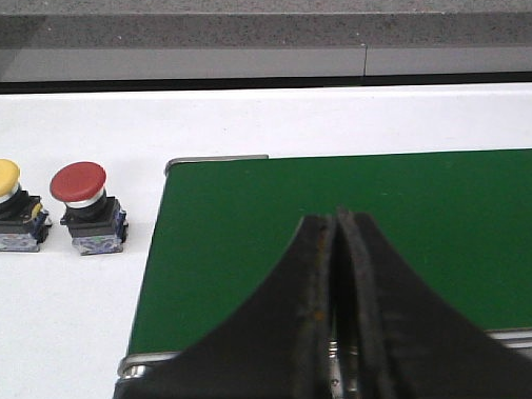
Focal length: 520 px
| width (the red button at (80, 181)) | 38 mm |
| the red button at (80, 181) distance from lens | 382 mm |
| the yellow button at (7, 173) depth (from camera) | 388 mm |
